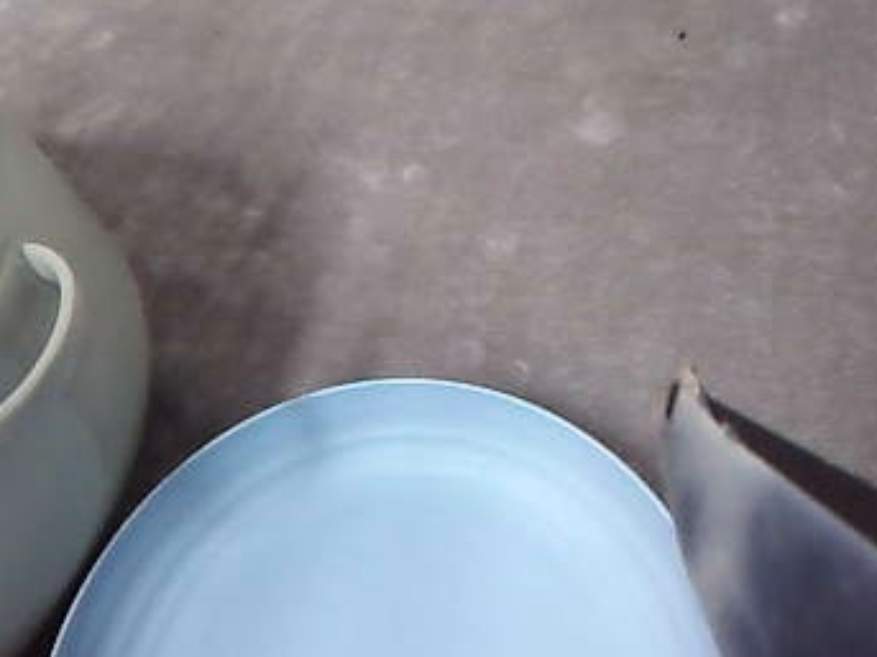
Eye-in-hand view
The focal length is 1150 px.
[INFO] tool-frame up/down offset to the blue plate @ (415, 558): down: 0.163 meters
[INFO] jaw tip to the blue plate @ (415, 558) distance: 0.242 meters
